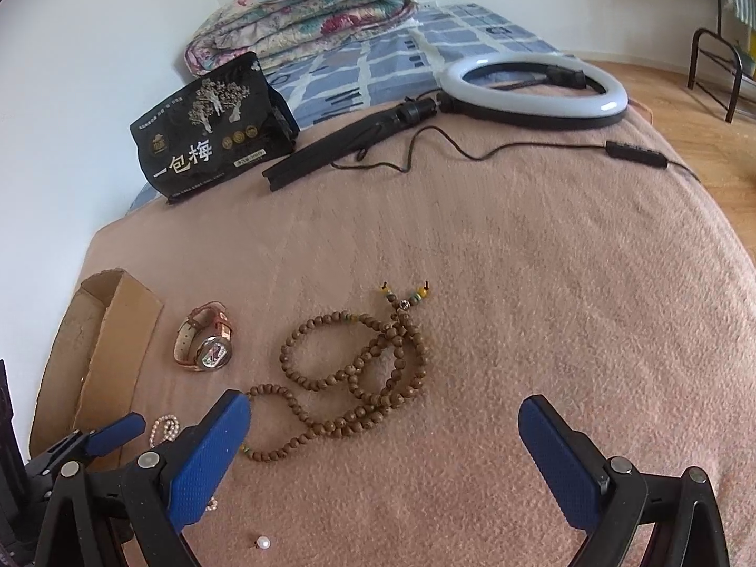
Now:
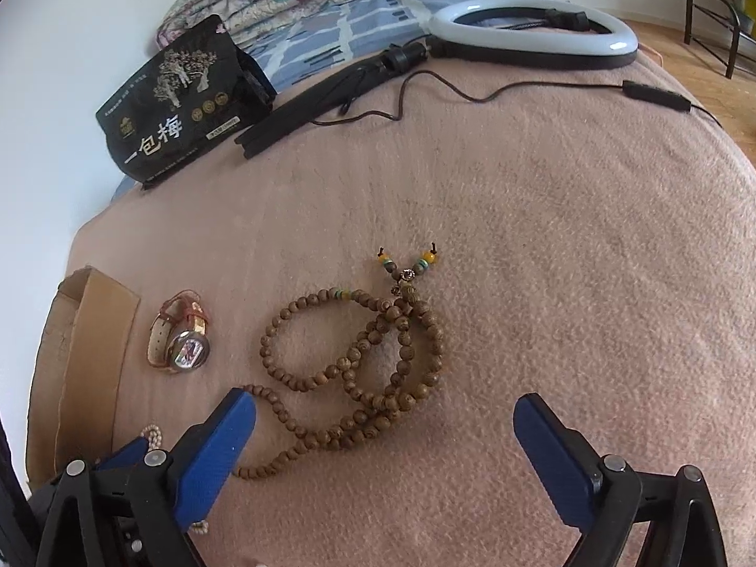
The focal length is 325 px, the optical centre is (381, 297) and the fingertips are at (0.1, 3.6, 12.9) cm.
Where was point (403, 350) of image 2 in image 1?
[397, 361]
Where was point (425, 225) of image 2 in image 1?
[421, 265]
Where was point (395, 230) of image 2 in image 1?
[397, 268]
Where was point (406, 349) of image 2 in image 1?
[399, 360]
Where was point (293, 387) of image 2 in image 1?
[306, 387]
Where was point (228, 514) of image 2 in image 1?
[238, 492]
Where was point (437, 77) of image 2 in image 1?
[443, 133]
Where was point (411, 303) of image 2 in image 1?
[405, 326]
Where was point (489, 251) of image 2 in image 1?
[470, 290]
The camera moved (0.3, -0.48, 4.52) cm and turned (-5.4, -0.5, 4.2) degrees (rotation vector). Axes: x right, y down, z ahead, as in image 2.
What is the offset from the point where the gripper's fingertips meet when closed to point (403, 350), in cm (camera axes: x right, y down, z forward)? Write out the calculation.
Same point in image 1: (397, 361)
Lens distortion: small
With the camera's turn undone = (397, 361) rotated by (5.4, 0.5, -4.2) degrees = (403, 328)
Disparity in y = 328 - 350 = -22 px
Pixels from centre = 328 - 297 = 31 px
Depth = (focal length * move down - pixels from centre * move ahead) / disparity = (325 * (-0.48) - 31 * 4.52) / (-22) = (-156 - 140.12) / (-22) = -296.12 / (-22) = 13.5 cm
Right of the camera = (x - centre x) * depth / focal length = (403 - 381) * 13.5 / 325 = 0.9 cm
Down from the camera = (y - centre y) * depth / focal length = (350 - 297) * 13.5 / 325 = 2.2 cm
From the fingertips = (right, down, depth) - fingertips = (0.9, 2.2, 13.5) - (0.1, 3.6, 12.9) = (0.8, -1.4, 0.6) cm
Between the fingers? maybe
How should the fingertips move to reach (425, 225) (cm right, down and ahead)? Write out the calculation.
Same point in image 1: (421, 265)
Lens distortion: small
With the camera's turn undone = (421, 265) rotated by (5.4, 0.5, -4.2) degrees = (421, 231)
Disparity in y = 231 - 225 = 6 px, too small to triangulate
Estimated depth: about 18.0 cm
Right of the camera = (x - centre x) * depth / focal length = (425 - 381) * 18.0 / 325 = 2.4 cm
Down from the camera = (y - centre y) * depth / focal length = (225 - 297) * 18.0 / 325 = -4.0 cm
From the fingertips = (right, down, depth) - fingertips = (2.4, -4.0, 18.0) - (0.1, 3.6, 12.9) = (2.3, -7.6, 5.1) cm
Between the fingers? no
